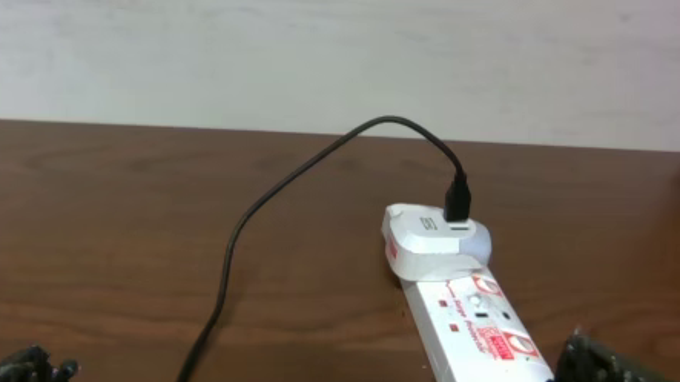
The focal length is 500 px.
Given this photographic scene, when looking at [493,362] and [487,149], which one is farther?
[487,149]

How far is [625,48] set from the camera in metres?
0.62

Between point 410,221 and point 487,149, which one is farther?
point 487,149

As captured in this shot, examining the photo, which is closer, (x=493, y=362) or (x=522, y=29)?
(x=493, y=362)

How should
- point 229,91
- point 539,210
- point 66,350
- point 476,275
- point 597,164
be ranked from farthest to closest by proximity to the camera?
1. point 597,164
2. point 229,91
3. point 539,210
4. point 476,275
5. point 66,350

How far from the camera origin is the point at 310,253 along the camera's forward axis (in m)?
0.40

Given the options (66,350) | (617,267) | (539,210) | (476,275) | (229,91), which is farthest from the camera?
(229,91)

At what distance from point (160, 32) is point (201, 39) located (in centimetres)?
4.6

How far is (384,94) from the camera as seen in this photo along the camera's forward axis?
0.61 metres

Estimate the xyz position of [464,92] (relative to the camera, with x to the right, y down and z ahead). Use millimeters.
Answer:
(148, -118, 624)

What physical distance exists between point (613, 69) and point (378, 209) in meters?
0.36

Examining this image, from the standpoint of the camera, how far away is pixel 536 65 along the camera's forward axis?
0.61 metres

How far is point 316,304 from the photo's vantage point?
1.152 ft

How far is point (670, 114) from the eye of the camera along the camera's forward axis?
666 mm

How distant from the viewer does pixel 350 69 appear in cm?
59.4

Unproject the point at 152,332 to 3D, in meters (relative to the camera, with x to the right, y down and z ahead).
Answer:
(-0.120, 0.091, 0.306)

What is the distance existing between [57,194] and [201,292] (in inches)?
7.68

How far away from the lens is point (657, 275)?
17.29 inches

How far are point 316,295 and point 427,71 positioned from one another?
13.72 inches

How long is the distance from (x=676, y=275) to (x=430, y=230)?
24.3 cm

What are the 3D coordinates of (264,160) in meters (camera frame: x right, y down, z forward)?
(-0.083, -0.033, 0.542)

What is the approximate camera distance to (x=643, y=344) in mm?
361

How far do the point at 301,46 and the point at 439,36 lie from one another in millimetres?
158
